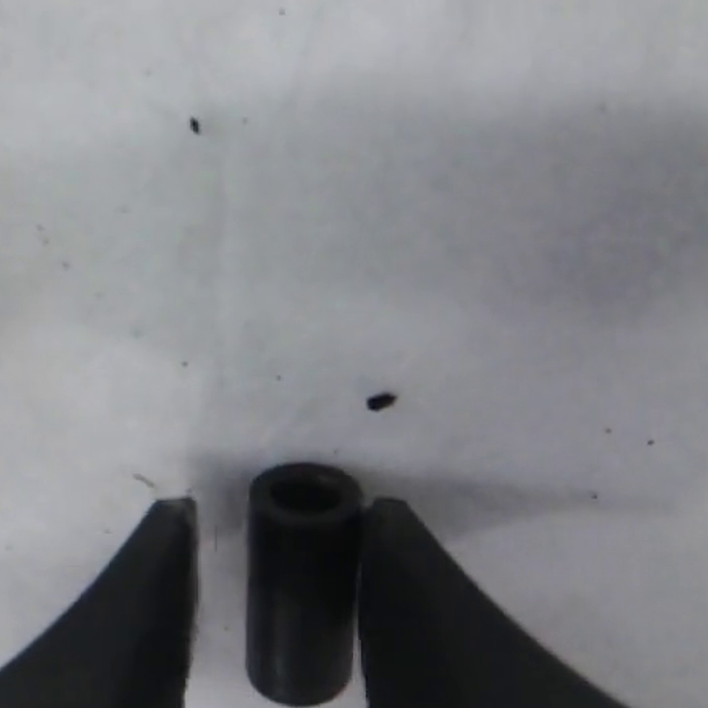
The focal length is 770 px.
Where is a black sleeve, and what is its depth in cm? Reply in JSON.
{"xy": [303, 602], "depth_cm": 10.7}
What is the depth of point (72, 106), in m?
0.110
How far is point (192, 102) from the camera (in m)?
0.108
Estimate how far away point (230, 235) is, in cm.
11.5
